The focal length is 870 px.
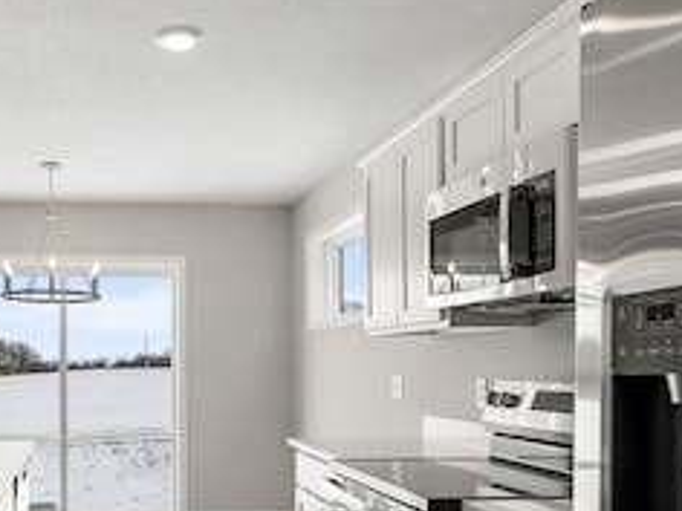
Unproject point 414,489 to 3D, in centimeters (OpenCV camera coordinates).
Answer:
(18, 61, 230)

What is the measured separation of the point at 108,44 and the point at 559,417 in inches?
84.0

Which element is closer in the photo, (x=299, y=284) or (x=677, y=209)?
(x=677, y=209)

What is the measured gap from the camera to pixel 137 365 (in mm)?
6515

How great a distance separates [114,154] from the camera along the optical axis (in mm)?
5041

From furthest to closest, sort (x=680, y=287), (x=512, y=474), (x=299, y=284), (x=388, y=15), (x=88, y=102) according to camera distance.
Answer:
(x=299, y=284) → (x=88, y=102) → (x=388, y=15) → (x=512, y=474) → (x=680, y=287)

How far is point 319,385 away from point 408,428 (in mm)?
1594

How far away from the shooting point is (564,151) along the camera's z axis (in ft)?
7.86

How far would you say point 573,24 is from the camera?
2.45m

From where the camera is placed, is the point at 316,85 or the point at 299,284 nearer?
the point at 316,85

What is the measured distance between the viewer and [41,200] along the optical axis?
20.4 feet

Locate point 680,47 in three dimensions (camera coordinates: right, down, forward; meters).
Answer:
(0.40, -0.24, 1.24)

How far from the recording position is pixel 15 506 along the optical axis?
2909 millimetres

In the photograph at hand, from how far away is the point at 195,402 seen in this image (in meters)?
6.46

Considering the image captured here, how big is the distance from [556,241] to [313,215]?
3.99m

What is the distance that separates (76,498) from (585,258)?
5.62m

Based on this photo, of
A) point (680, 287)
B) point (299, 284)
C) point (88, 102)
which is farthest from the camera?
point (299, 284)

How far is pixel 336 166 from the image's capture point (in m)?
5.66

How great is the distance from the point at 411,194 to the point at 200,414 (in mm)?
3557

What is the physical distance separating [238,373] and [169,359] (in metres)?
0.55

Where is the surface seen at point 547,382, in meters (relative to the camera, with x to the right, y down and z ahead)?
(0.69, 0.46, 3.27)

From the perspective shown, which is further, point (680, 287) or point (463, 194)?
point (463, 194)

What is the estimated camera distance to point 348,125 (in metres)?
4.78
